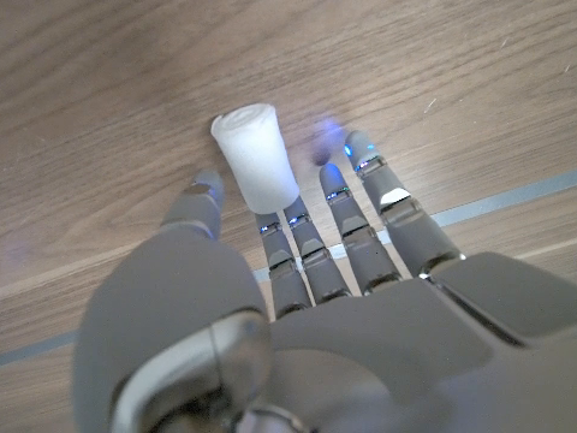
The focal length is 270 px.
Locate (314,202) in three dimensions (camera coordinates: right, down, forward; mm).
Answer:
(18, -9, 202)

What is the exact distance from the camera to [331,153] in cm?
18.1

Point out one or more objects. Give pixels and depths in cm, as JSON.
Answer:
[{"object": "bandage", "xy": [256, 154], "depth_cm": 13.8}]

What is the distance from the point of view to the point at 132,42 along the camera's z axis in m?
0.124

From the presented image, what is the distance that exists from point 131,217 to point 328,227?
149 millimetres

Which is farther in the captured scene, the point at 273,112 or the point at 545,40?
the point at 545,40

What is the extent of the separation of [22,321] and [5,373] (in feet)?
0.376

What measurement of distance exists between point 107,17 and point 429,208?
0.789 feet

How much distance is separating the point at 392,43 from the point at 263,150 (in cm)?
8.5

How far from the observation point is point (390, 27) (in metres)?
0.144

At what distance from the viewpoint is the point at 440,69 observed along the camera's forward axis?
0.162 meters

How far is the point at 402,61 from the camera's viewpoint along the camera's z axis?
6.11 inches

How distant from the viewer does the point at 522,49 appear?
0.545 feet

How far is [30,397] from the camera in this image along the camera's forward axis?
1.015 feet

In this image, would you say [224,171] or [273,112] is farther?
[224,171]

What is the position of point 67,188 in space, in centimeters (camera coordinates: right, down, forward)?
(-13.9, -1.6, 15.7)

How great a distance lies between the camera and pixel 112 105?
0.137m
